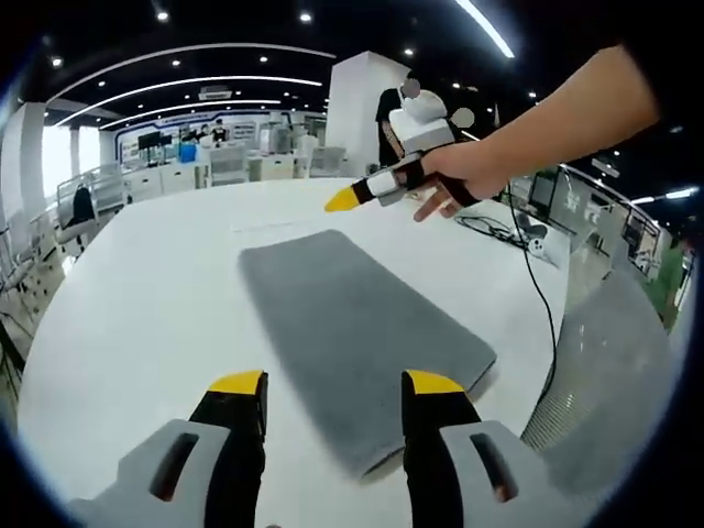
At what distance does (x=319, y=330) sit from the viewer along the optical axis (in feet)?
0.823

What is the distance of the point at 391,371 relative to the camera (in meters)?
0.211

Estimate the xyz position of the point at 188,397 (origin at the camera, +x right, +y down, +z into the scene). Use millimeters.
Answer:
(-138, 114, 149)

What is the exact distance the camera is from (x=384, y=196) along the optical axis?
289mm

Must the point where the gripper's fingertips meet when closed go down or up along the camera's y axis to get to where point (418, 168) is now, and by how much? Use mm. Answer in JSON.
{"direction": "up", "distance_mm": 168}

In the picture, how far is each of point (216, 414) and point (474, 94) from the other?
515.3 centimetres

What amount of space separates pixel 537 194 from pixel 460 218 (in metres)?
6.863

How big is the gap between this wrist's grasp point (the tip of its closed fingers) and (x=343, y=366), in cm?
9.7

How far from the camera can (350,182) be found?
1162mm

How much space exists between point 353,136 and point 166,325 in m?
3.559

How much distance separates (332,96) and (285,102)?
2.769m

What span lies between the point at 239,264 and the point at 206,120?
6.777m

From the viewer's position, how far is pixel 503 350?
0.237 m

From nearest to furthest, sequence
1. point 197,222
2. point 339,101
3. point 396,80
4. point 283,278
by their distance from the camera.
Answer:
point 283,278
point 197,222
point 396,80
point 339,101

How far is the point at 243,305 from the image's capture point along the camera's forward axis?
0.885 ft

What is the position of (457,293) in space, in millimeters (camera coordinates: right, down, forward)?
(182, 40, 346)

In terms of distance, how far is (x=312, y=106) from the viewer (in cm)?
523.1

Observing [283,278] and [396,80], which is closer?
[283,278]

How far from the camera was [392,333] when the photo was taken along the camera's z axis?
25.6 centimetres

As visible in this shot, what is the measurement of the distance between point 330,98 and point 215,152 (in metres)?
2.430

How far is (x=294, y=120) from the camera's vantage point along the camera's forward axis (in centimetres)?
543.9

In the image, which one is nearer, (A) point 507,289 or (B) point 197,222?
(A) point 507,289

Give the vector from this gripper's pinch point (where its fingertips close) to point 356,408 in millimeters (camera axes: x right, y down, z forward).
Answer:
(13, 68, 48)

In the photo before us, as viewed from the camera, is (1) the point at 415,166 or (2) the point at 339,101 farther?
(2) the point at 339,101

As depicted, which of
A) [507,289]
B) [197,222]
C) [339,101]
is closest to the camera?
[507,289]

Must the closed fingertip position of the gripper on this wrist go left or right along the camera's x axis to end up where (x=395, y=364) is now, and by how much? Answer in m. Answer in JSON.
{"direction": "right", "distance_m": 0.053}

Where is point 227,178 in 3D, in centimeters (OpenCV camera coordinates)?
(-130.2, -99.6, 222.5)
